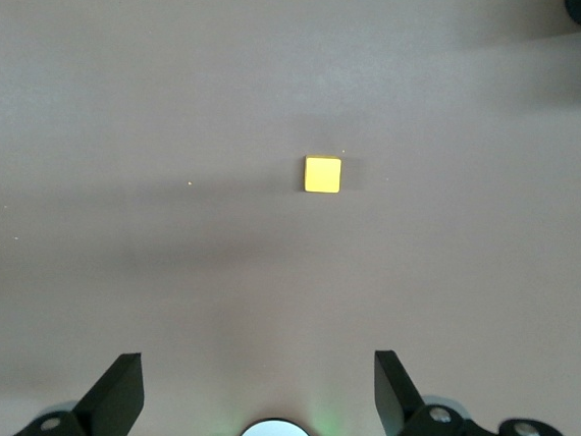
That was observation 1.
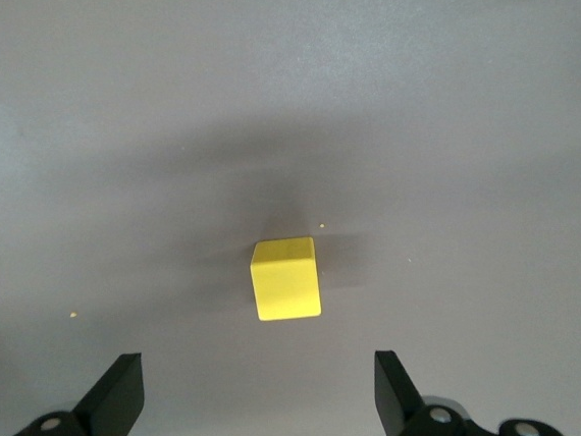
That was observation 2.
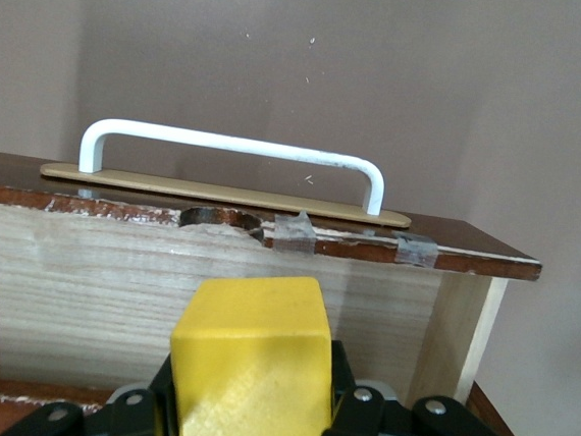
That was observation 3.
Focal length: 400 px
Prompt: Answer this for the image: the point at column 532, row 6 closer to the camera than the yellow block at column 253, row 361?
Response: nope

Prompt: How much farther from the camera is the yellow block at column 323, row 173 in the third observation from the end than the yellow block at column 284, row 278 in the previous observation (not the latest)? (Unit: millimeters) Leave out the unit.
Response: 273

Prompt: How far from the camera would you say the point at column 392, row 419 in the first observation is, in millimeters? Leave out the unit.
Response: 125

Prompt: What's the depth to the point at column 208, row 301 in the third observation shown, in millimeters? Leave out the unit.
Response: 145

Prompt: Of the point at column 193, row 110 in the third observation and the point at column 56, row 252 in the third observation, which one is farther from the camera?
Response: point at column 193, row 110 in the third observation

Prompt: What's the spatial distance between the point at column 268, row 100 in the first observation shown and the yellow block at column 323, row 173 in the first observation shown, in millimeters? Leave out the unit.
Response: 141

